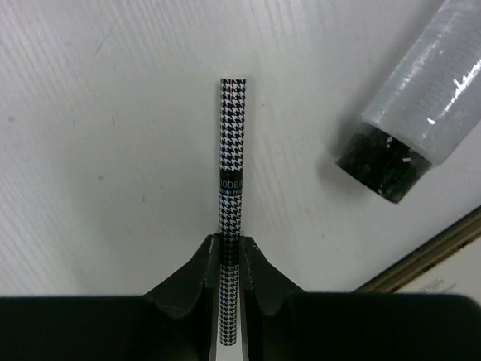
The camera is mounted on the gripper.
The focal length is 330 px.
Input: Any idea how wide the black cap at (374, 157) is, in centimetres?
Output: That'd be about 1.9 cm.
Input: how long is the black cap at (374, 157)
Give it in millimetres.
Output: I make the black cap at (374, 157) about 28 mm.
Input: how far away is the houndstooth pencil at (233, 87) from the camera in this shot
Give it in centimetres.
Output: Roughly 12.4 cm from the viewpoint.
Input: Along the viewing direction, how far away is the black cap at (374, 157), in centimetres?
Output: 11.9 cm, roughly.
